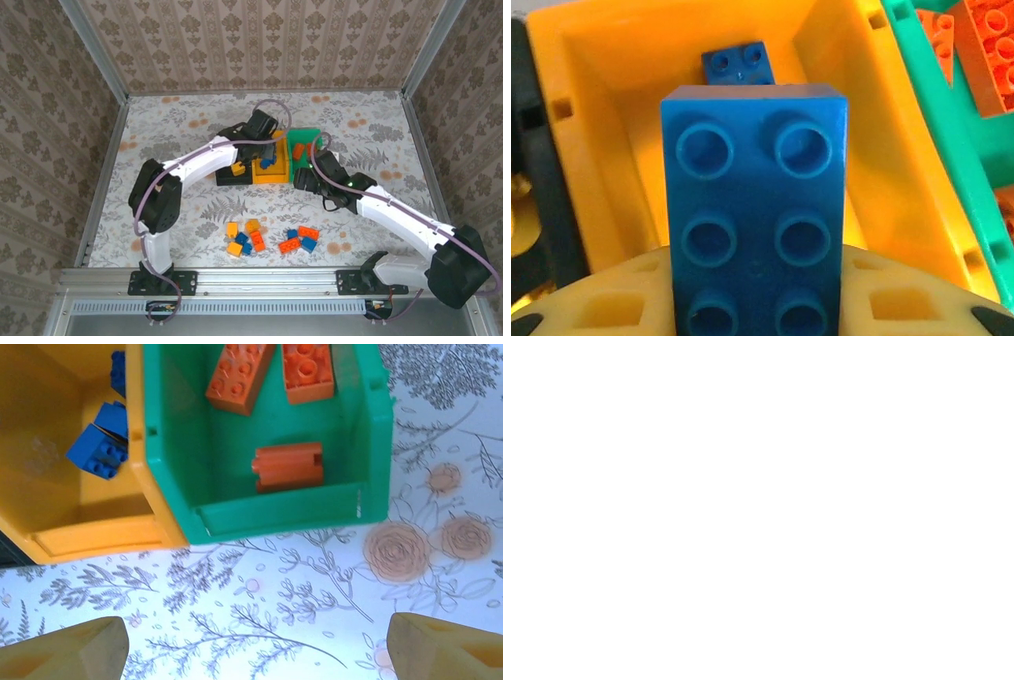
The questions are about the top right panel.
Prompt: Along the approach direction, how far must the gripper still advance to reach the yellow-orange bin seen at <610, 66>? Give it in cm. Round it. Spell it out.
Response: nine centimetres

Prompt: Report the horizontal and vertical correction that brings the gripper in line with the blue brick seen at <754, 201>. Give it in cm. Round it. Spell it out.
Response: left: zero centimetres, up: three centimetres

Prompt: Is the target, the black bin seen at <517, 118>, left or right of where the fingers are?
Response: left

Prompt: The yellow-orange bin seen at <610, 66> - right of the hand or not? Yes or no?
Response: no

